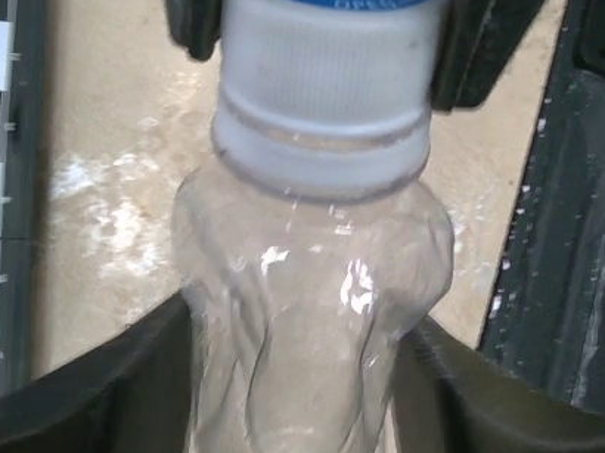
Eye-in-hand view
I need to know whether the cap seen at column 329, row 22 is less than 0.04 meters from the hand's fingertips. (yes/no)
No
